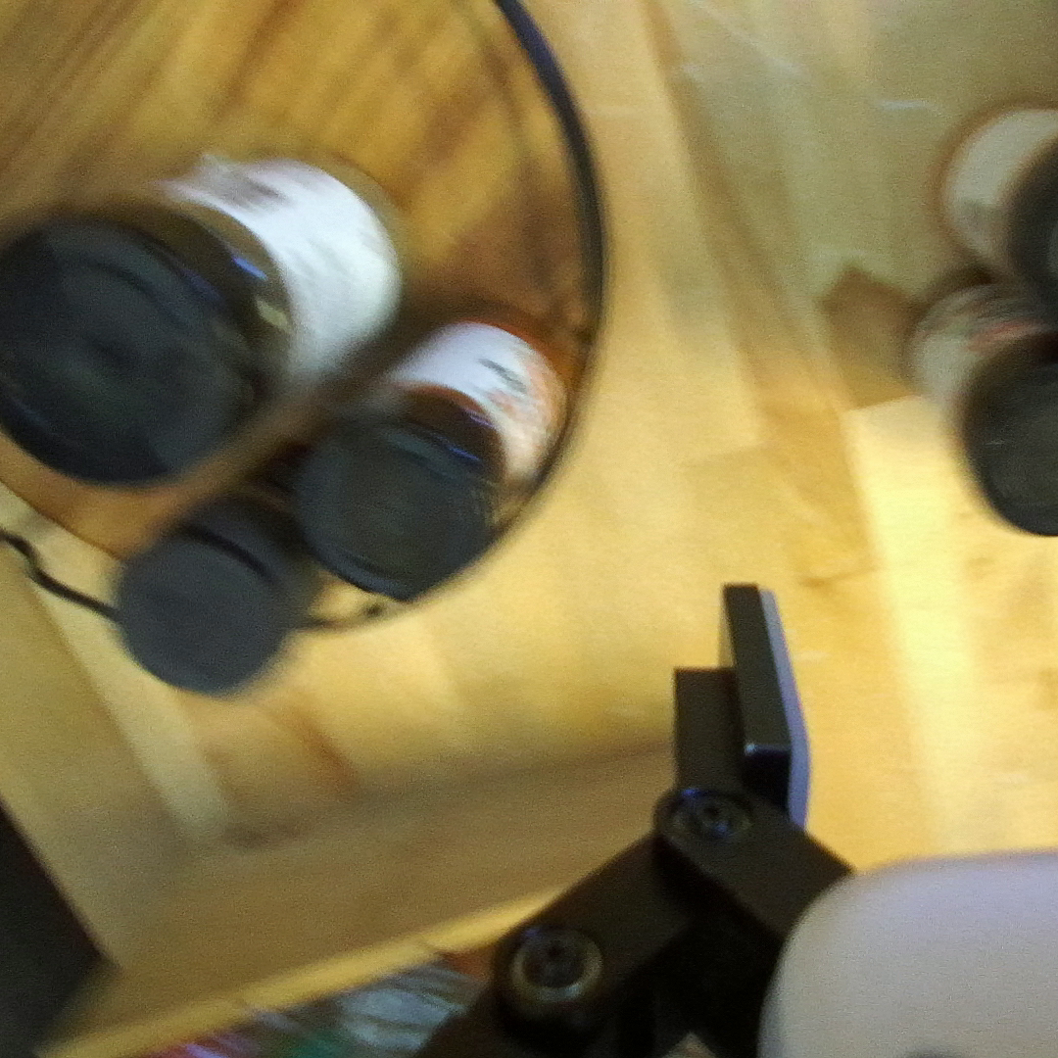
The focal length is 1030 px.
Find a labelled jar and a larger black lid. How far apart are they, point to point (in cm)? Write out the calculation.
Labelled jar: at (170, 310), depth ≈ 18.7 cm
Larger black lid: at (106, 347), depth ≈ 19.0 cm
Difference in the image plane ≈ 1.5 cm
Depth difference = 19.0 − 18.7 = 0.3 cm
Total distance = √(difference in the image plane² + depth difference²) = √(1.5² + 0.3²) = 1.5 cm
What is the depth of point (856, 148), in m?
0.307
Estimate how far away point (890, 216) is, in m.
0.316
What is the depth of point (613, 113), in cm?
30.7
